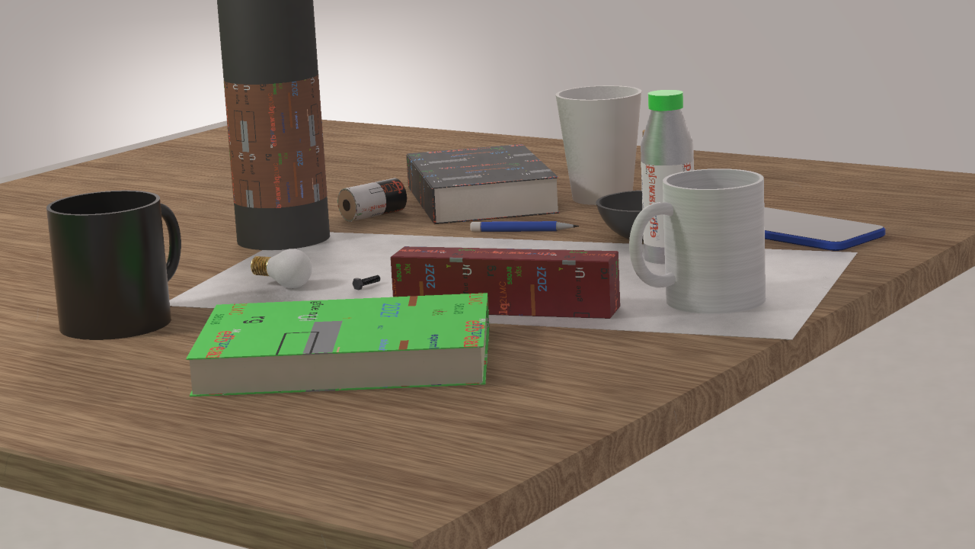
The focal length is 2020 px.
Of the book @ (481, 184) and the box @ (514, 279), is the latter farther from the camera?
No.
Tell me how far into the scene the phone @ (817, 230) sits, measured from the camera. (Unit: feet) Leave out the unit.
5.9
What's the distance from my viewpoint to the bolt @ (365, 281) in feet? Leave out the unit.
5.7
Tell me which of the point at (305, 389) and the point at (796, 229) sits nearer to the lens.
point at (305, 389)
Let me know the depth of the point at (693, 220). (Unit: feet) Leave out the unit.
5.2
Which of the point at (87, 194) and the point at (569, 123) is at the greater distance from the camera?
point at (569, 123)
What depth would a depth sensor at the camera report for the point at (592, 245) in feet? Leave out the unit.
6.0
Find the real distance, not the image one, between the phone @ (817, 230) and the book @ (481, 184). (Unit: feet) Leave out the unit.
1.1
